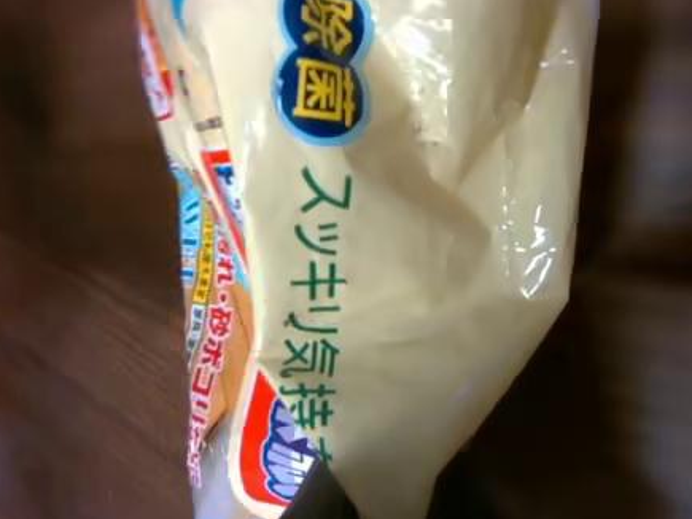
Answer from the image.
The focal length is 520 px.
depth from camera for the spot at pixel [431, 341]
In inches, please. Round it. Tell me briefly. In camera coordinates, the spot at pixel [431, 341] has a depth of 3 in.
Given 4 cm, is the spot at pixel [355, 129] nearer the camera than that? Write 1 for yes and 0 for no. 0
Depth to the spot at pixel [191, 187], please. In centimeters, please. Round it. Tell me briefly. The depth of the spot at pixel [191, 187] is 12 cm.
